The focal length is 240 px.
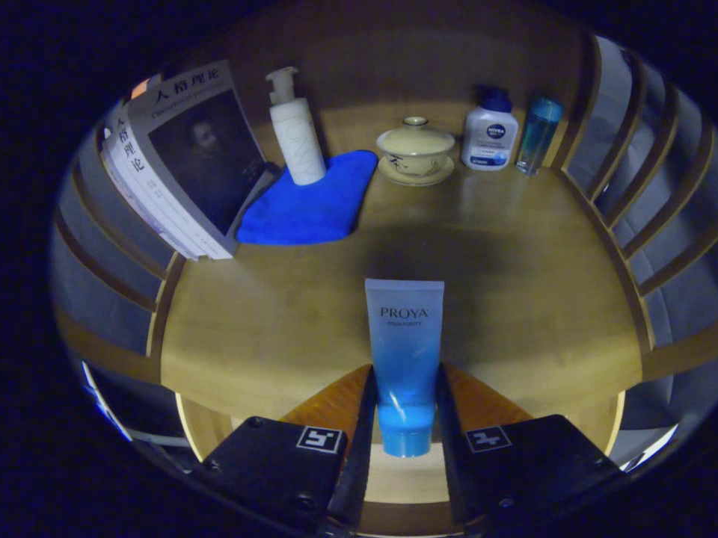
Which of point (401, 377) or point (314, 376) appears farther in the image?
point (314, 376)

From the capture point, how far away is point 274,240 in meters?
0.23

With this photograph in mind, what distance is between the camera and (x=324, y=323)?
0.18 meters

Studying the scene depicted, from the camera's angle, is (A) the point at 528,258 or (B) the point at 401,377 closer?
(B) the point at 401,377

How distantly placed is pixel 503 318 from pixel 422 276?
0.252 ft

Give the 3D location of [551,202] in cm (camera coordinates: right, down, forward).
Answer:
(22.1, -9.5, 20.6)

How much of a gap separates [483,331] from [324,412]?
0.424 feet

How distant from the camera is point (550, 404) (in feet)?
0.35

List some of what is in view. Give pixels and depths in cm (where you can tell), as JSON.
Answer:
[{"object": "blue tube", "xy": [404, 359], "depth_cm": 11.9}, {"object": "clear blue bottle", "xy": [538, 133]}, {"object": "lidded cup", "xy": [416, 149], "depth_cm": 19.9}, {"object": "blue cloth", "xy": [310, 205], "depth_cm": 24.0}, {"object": "small white bottle", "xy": [491, 134], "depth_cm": 19.8}, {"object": "white pump bottle", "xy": [295, 131], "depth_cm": 21.3}]

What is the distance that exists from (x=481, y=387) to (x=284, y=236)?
218 millimetres

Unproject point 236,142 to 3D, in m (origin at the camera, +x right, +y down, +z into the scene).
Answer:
(-0.157, -0.169, 0.218)

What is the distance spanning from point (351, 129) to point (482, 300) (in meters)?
0.26

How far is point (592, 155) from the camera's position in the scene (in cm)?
14.7

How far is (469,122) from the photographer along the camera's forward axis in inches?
7.84

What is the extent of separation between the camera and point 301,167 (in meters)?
0.25

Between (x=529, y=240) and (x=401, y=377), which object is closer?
(x=401, y=377)

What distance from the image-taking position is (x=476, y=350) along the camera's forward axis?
149mm

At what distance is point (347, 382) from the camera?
0.392 feet
